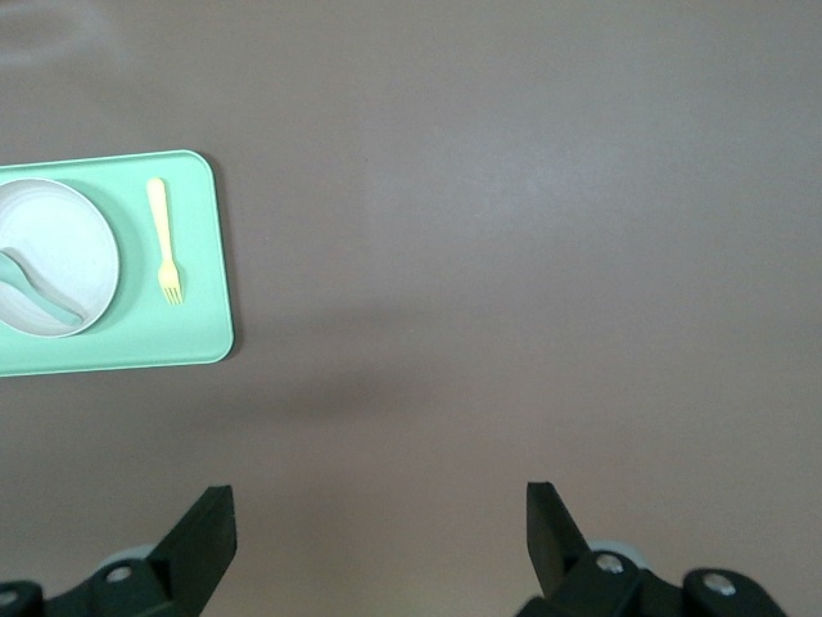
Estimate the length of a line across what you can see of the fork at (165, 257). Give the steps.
Real size ≈ 15.7 cm
Opposite edges: (153, 177), (172, 303)
Size in the image = √((172 − 153)² + (303 − 177)²) = 127 px
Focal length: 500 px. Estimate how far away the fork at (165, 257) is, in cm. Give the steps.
Depth = focal length × real size / size in the image = 500 × 15.7 / 127 = 61.8 cm
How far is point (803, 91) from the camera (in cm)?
56.5
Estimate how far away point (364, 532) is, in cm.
66.9
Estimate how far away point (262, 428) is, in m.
0.655
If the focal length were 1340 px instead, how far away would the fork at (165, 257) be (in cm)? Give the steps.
Depth = focal length × real size / size in the image = 1340 × 15.7 / 127 = 165.7 cm
